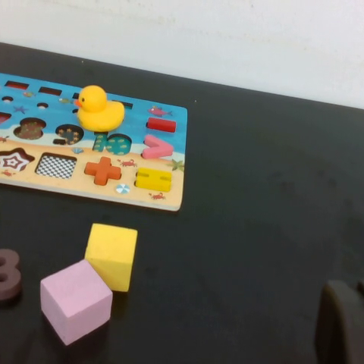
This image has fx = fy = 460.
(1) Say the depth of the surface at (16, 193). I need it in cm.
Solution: about 38 centimeters
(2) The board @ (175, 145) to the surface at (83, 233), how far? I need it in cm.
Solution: about 15 centimeters
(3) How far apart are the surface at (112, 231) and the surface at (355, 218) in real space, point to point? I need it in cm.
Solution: about 25 centimeters
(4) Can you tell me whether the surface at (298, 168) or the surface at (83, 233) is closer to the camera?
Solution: the surface at (83, 233)
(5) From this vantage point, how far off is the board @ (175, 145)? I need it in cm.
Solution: about 47 centimeters
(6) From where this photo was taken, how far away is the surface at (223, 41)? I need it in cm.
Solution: about 58 centimeters
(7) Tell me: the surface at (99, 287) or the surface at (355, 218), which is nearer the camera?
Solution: the surface at (99, 287)
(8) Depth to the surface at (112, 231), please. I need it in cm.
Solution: about 32 centimeters
